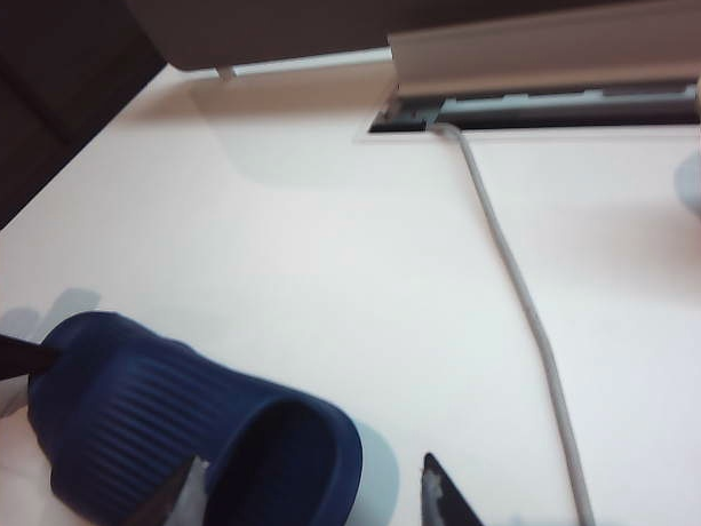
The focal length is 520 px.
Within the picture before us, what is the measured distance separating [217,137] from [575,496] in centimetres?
58.3

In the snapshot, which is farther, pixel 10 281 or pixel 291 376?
pixel 10 281

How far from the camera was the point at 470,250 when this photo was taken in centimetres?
39.5

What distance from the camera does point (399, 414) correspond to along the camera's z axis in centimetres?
33.0

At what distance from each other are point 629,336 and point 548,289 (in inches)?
2.29

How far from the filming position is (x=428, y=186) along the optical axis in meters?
0.463

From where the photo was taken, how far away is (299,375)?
1.251 feet

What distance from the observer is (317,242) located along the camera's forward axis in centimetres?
47.1

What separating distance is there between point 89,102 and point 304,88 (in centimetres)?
257.2

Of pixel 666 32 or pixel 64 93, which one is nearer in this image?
pixel 666 32

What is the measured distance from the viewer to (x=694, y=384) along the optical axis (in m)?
0.273

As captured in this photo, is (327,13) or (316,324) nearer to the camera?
(316,324)

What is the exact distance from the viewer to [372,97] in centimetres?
60.6

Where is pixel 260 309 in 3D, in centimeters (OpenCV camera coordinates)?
(-7.7, 3.9, 44.3)

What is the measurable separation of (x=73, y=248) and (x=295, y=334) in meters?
0.372

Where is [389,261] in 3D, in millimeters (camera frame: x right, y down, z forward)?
(32, -1, 421)

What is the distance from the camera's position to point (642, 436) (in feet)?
0.878

